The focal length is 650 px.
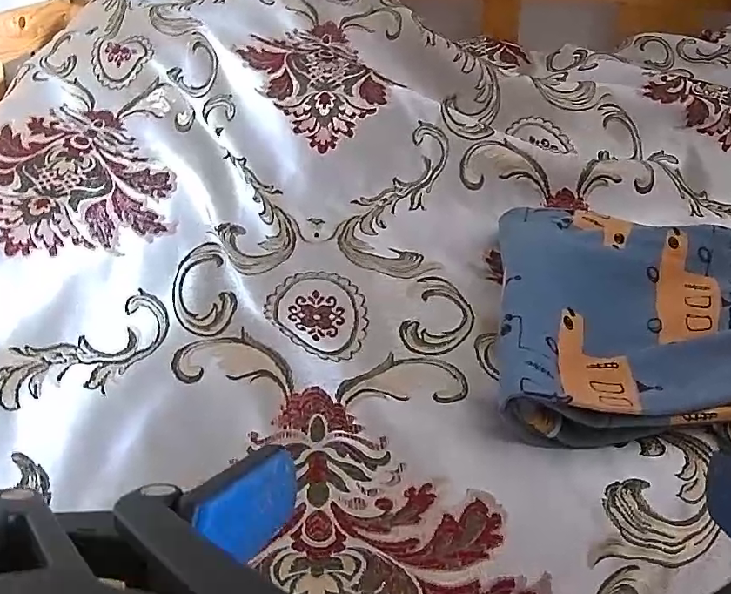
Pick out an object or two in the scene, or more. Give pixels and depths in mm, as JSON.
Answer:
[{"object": "pants", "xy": [661, 327], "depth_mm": 327}, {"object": "bedspread", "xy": [165, 249], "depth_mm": 400}]

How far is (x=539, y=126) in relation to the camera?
54.5 cm

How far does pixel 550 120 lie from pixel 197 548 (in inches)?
21.19

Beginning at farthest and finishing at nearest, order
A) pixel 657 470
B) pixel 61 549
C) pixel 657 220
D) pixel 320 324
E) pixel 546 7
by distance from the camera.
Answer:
pixel 546 7 > pixel 657 220 > pixel 320 324 > pixel 657 470 > pixel 61 549

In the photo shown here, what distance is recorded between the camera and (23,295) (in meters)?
0.317

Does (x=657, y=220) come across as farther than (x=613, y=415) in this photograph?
Yes

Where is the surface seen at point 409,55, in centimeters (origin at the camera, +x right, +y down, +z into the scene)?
(3.7, -24.2, 61.8)

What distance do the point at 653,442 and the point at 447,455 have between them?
0.098 meters

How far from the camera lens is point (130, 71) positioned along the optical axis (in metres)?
0.508

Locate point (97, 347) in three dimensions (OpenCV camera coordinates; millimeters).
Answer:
(-146, 27, 327)

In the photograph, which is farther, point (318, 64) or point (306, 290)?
point (318, 64)

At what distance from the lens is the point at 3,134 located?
417 mm

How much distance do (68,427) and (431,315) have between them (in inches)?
8.72

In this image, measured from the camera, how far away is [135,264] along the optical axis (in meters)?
0.380

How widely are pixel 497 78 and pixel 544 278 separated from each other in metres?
0.296

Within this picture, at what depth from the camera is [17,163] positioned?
0.395 meters

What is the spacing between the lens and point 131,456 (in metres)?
0.288

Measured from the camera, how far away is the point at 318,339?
38.0cm
